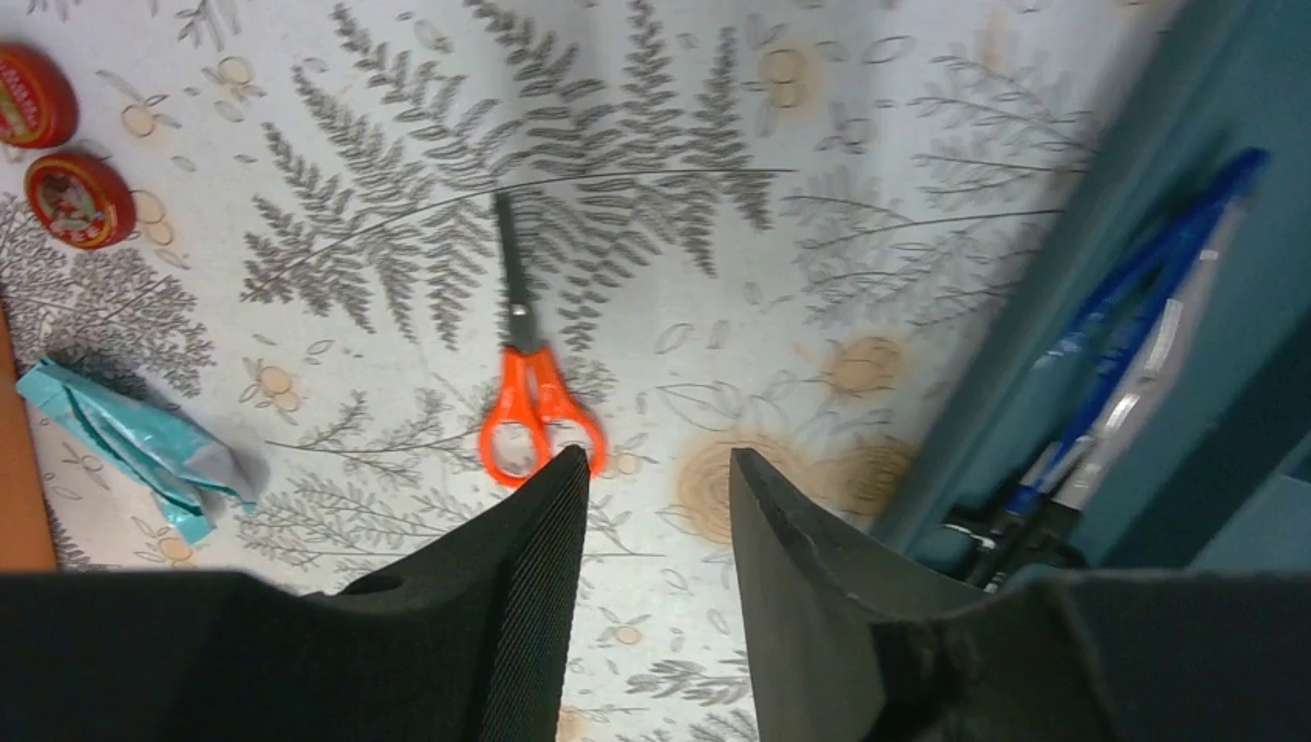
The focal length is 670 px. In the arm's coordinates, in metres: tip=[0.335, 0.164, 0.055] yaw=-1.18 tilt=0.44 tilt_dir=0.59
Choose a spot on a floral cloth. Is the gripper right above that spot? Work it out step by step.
Floral cloth: pixel (789, 166)
Going straight down, the gripper lands at: (677, 364)
Offset right in the image ≈ 0.029 m
Offset up in the image ≈ 0.056 m
Image right, in the arm's axes = (cos(yaw), sin(yaw)) = (cos(-1.18), sin(-1.18)) = (0.381, -0.925)
Image up, in the arm's axes = (-sin(yaw), cos(yaw)) = (0.925, 0.381)
Move = offset right × image right + offset up × image up = 0.029 × (0.381, -0.925) + 0.056 × (0.925, 0.381) = (0.063, -0.005) m
Goal = tip + move = (0.335, 0.164) + (0.063, -0.005) = (0.398, 0.159) m
Distance to move = √(0.063² + (-0.005)²) = 0.063 m
Lined up (within 0.02 m)? 0.063 ≥ 0.02, so no
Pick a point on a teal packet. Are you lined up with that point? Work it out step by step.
Teal packet: pixel (143, 439)
Going straight down, the gripper lands at: (677, 364)
Offset right in the image ≈ -0.170 m
Offset up in the image ≈ -0.026 m
Image right, in the arm's axes = (cos(yaw), sin(yaw)) = (cos(-1.18), sin(-1.18)) = (0.381, -0.925)
Image up, in the arm's axes = (-sin(yaw), cos(yaw)) = (0.925, 0.381)
Move = offset right × image right + offset up × image up = -0.170 × (0.381, -0.925) + (-0.026) × (0.925, 0.381) = (-0.089, 0.147) m
Goal = tip + move = (0.335, 0.164) + (-0.089, 0.147) = (0.246, 0.311) m
Distance to move = √((-0.089)² + 0.147²) = 0.172 m
Lined up (within 0.02 m)? 0.172 ≥ 0.02, so no
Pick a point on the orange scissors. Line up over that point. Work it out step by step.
Orange scissors: pixel (531, 367)
Going straight down, the gripper lands at: (677, 364)
Offset right in the image ≈ -0.044 m
Offset up in the image ≈ -0.002 m
Image right, in the arm's axes = (cos(yaw), sin(yaw)) = (cos(-1.18), sin(-1.18)) = (0.381, -0.925)
Image up, in the arm's axes = (-sin(yaw), cos(yaw)) = (0.925, 0.381)
Move = offset right × image right + offset up × image up = -0.044 × (0.381, -0.925) + (-0.002) × (0.925, 0.381) = (-0.019, 0.040) m
Goal = tip + move = (0.335, 0.164) + (-0.019, 0.040) = (0.316, 0.204) m
Distance to move = √((-0.019)² + 0.040²) = 0.044 m
Lined up before the move (within 0.02 m)? 0.044 ≥ 0.02, so no
